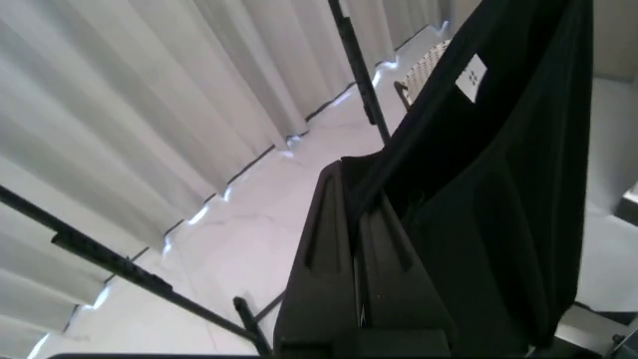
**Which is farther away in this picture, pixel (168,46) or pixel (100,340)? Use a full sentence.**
Out of pixel (168,46) and pixel (100,340), the one further from the camera is pixel (100,340).

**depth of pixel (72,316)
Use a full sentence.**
From the lens, pixel (72,316) is about 1.41 m away.

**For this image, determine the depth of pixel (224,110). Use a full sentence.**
Looking through the camera, pixel (224,110) is about 1.38 m away.

